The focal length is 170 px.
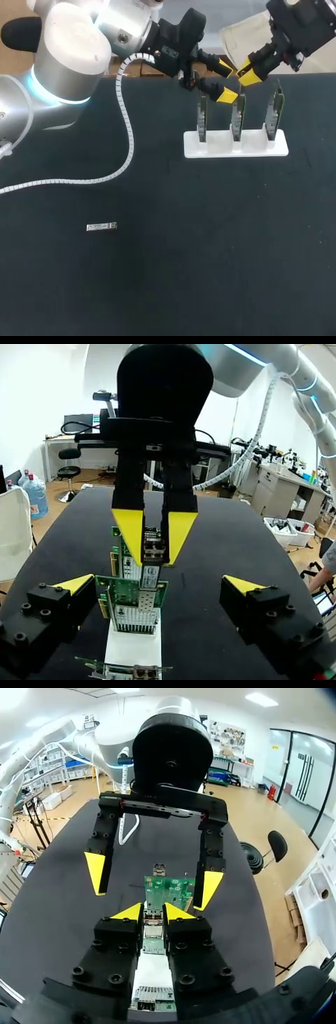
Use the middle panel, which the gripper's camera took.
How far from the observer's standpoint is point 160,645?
20.1cm

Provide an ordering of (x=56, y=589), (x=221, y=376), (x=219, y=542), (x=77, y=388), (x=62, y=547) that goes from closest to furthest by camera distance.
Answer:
(x=56, y=589) < (x=221, y=376) < (x=62, y=547) < (x=219, y=542) < (x=77, y=388)

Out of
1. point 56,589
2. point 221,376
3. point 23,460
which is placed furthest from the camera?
point 23,460

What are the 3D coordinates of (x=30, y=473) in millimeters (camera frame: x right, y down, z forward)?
(-1530, -444, 1441)

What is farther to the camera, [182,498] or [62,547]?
[62,547]

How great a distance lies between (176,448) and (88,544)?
0.325 metres

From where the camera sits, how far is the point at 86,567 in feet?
1.018

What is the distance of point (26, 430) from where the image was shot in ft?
5.193

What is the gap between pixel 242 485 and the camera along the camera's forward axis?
8.000 ft

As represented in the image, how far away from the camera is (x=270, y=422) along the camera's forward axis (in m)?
2.445

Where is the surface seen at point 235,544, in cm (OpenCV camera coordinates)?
(18.7, 8.7, 44.7)

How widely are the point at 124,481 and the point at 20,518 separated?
1082 mm

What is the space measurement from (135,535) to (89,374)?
339.7 cm

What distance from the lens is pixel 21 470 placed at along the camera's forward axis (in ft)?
5.575

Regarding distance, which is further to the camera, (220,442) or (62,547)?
(220,442)

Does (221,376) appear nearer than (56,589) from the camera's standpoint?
No

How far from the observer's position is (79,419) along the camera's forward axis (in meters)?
2.453

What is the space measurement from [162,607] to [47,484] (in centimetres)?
288.6

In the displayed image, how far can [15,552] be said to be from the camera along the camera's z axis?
0.739 m

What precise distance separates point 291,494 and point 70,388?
3.837 m

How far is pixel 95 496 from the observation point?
0.570m

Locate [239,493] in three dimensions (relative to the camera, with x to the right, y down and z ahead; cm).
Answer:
(116.1, -30.7, 262.9)

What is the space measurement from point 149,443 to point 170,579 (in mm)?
266
